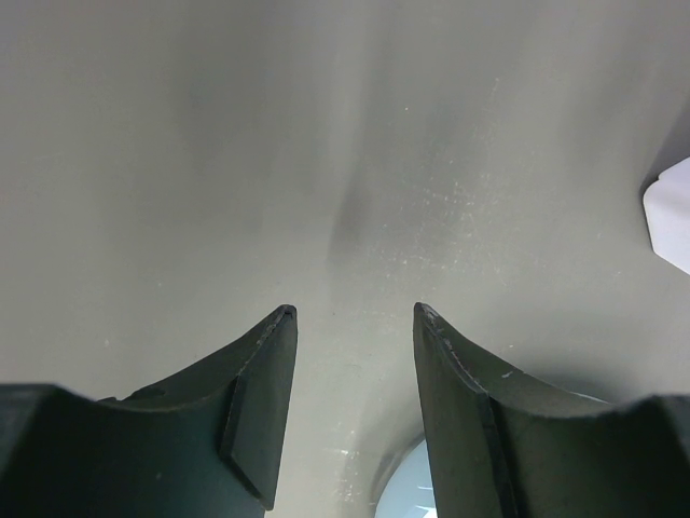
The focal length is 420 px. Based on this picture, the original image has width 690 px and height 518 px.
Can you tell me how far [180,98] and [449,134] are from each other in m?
0.101

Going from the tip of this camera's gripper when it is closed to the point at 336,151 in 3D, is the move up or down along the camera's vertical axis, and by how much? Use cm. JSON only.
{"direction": "up", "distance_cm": 6.1}

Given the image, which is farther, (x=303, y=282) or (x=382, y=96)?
(x=303, y=282)

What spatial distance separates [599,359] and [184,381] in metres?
0.223

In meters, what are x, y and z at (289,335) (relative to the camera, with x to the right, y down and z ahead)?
(-0.019, 0.023, 0.131)

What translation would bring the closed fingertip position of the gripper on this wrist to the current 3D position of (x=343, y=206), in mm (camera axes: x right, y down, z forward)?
(-4, -41, 25)

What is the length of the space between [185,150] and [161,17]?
0.044 meters

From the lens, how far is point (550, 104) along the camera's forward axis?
0.540ft

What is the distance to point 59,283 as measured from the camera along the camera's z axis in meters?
0.175

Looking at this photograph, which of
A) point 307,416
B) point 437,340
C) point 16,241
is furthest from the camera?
point 307,416

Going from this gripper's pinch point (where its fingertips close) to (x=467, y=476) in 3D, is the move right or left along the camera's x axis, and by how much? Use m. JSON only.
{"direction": "right", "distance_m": 0.020}

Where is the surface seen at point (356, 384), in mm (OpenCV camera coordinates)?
(3, 64, 215)

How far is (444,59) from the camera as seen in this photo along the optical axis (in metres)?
0.154

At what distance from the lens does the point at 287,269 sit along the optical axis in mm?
184

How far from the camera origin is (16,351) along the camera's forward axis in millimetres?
187

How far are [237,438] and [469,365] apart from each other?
0.161ft

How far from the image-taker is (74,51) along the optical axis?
0.141 m

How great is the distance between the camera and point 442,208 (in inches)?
7.04

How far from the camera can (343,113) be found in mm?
158

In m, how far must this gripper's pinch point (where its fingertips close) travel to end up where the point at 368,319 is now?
0.051

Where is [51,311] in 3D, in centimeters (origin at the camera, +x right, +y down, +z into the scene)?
(-13.0, 2.2, 18.0)

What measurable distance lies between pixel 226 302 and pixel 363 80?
109mm

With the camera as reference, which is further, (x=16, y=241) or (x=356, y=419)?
(x=356, y=419)

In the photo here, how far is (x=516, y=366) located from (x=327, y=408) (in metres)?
0.102

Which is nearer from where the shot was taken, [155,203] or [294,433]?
[155,203]

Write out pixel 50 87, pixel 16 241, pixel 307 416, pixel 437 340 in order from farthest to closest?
pixel 307 416 → pixel 16 241 → pixel 50 87 → pixel 437 340

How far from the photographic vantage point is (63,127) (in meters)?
0.150
